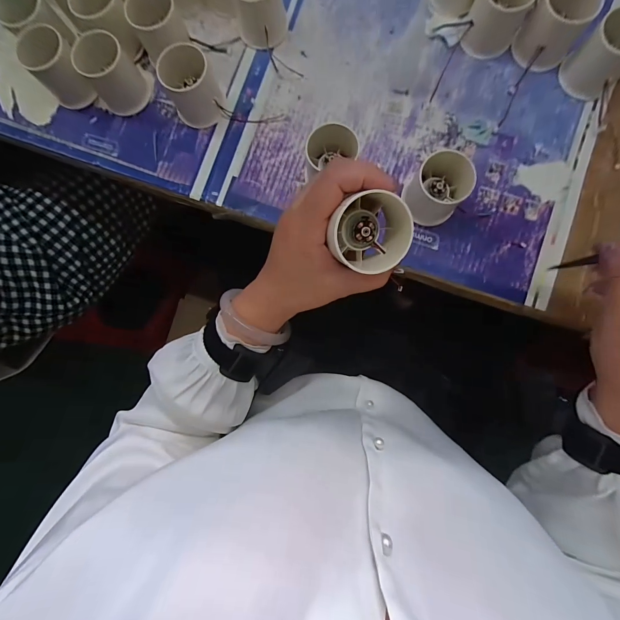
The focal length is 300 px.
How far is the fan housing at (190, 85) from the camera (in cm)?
31.8
